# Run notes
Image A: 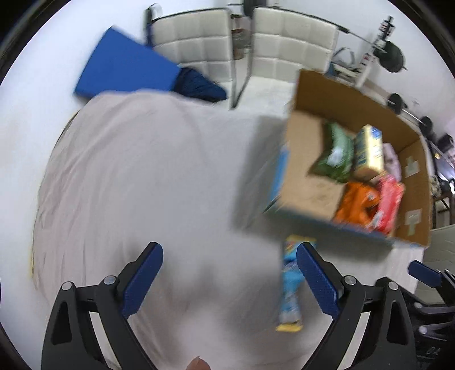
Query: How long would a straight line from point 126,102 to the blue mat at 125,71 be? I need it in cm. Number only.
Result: 24.7
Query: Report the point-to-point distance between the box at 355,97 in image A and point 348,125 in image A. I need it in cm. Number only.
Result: 8.0
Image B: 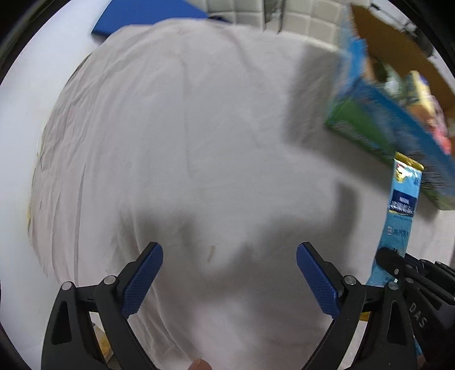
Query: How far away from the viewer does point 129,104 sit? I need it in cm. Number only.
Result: 21.7
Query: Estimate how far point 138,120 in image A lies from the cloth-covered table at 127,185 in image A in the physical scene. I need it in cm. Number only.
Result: 15.5
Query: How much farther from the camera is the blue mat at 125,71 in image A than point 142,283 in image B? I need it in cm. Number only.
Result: 35.6
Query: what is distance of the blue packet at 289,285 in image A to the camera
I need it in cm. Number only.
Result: 23.1
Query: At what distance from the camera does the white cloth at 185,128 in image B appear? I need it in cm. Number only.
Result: 19.9
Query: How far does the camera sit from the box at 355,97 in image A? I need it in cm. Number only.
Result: 22.2
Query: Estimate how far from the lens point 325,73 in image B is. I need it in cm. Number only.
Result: 18.8
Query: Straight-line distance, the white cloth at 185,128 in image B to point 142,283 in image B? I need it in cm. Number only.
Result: 17.7
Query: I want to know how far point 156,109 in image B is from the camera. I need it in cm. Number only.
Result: 20.8
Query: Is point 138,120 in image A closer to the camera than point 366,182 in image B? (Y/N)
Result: N.
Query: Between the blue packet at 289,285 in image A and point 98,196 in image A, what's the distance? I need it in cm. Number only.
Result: 39.2
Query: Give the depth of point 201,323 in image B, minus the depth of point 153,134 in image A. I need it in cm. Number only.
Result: -15.7
